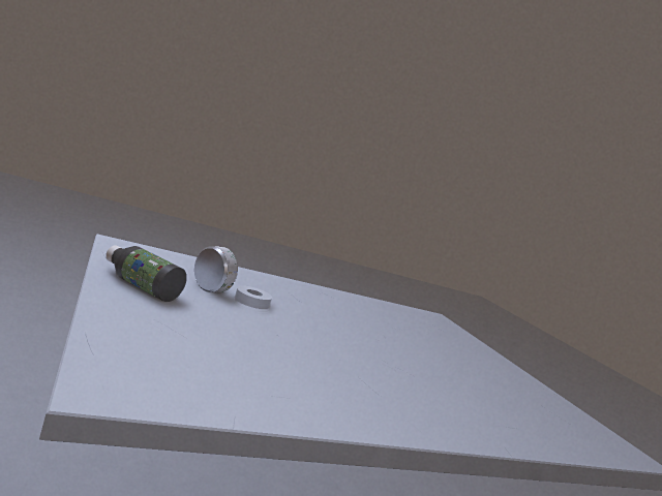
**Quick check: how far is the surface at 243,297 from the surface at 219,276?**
6 cm

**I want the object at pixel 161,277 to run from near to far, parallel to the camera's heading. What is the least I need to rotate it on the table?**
66 degrees

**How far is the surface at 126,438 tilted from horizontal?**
90 degrees

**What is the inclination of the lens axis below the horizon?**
8 degrees

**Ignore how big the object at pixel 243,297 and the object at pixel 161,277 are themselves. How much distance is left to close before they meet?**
13 cm

